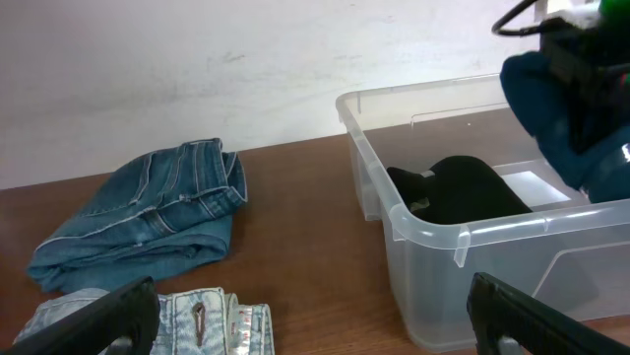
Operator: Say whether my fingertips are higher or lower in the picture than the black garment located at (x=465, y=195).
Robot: lower
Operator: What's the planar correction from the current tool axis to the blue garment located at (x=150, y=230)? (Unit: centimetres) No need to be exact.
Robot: 18 centimetres to the left and 13 centimetres down
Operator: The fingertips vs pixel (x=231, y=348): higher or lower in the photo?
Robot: higher
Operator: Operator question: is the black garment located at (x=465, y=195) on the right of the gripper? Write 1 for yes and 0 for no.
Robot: 1
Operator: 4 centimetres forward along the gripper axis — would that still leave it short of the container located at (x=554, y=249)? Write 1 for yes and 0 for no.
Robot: 1
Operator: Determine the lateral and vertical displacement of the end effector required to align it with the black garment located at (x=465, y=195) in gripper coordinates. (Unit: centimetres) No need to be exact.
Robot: 15 centimetres to the right and 8 centimetres down
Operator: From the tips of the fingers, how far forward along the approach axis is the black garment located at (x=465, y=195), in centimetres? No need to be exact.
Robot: 20 centimetres
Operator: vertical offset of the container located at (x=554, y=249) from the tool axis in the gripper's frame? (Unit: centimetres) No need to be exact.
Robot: 5 centimetres down
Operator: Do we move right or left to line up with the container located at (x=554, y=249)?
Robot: right
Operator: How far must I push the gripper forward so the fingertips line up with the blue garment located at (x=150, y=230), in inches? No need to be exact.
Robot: 8 inches
